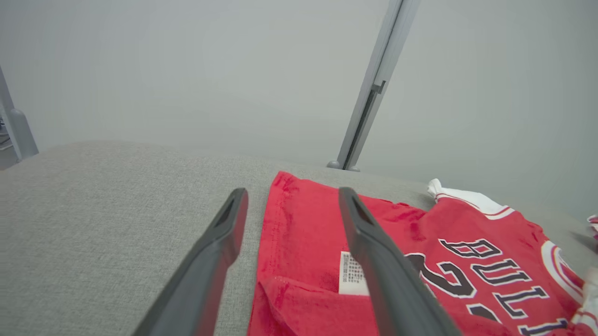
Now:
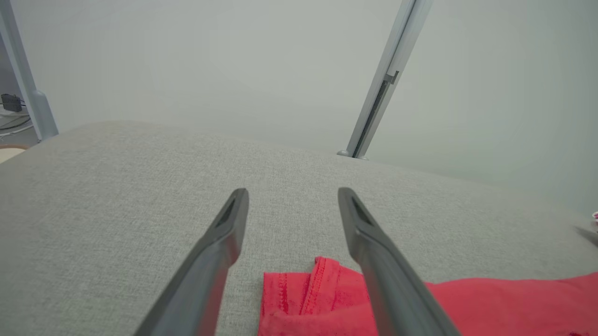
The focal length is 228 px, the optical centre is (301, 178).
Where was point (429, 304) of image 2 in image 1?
on the gripper
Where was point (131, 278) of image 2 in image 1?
[96, 325]
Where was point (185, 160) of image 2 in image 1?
[164, 182]
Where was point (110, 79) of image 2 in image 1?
[92, 95]
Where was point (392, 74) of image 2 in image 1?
[379, 84]
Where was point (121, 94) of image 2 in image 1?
[103, 110]
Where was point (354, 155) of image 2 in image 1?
[344, 166]
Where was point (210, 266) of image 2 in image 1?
on the gripper
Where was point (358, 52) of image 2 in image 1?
[344, 62]
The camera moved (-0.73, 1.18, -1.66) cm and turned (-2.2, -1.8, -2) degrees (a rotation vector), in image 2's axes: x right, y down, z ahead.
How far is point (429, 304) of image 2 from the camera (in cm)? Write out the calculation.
Same point in image 1: it moves with the camera, so can't triangulate
Depth ≈ 5.6 cm
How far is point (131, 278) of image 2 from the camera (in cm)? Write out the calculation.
Same point in image 1: (96, 325)
Lens distortion: too large to triangulate
Depth ≈ 16.2 cm
